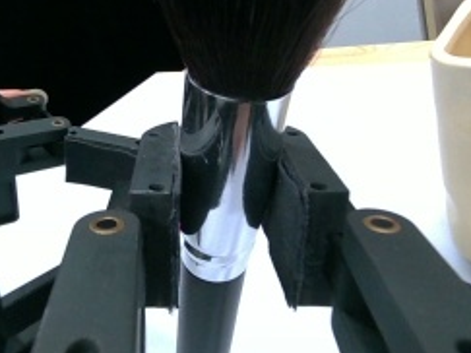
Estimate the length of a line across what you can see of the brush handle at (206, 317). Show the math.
True size ≈ 1.4 cm
Opposite edges: (178, 315), (234, 319)
Apparent size = √((234 - 178)² + (319 - 315)²) = 56 px
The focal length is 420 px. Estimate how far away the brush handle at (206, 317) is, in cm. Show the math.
Distance from the camera = focal length × true size / apparent size = 420 × 1.4 / 56 = 10.5 cm
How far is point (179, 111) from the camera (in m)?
0.49
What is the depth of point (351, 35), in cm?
146.0
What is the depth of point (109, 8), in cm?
145.2
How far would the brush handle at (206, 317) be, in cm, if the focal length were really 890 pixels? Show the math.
Distance from the camera = focal length × true size / apparent size = 890 × 1.4 / 56 = 22.2 cm
